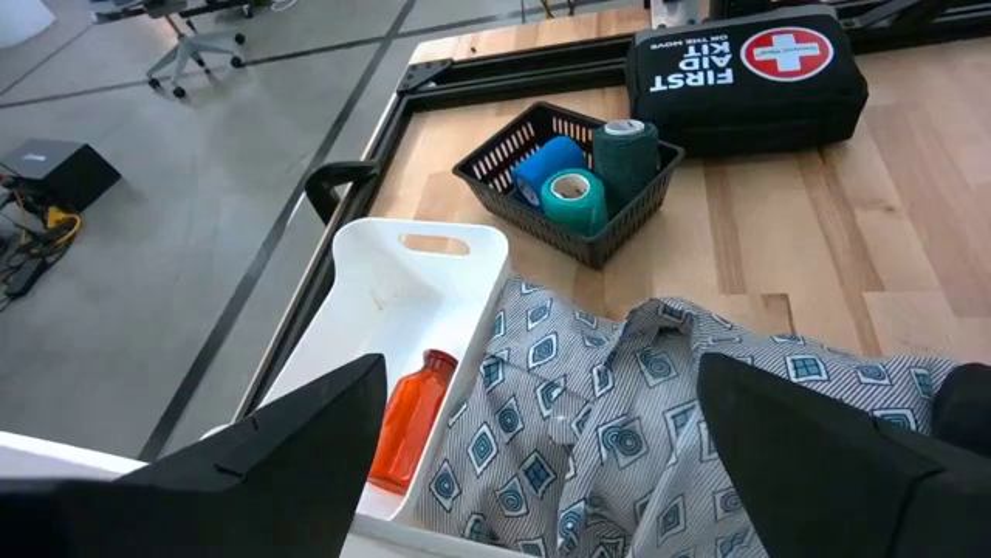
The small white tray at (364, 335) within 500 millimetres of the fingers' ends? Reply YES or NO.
YES.
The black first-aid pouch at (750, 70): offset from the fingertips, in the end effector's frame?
Right: 188 millimetres, up: 79 millimetres and forward: 334 millimetres.
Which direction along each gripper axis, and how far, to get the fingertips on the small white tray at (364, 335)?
Left: 116 millimetres, down: 116 millimetres and forward: 256 millimetres.
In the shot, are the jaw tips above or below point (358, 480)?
Above.
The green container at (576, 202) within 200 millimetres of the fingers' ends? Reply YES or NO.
NO.
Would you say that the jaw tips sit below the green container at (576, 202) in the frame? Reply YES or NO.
YES.
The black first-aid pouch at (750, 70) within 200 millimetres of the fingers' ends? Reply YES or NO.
NO.
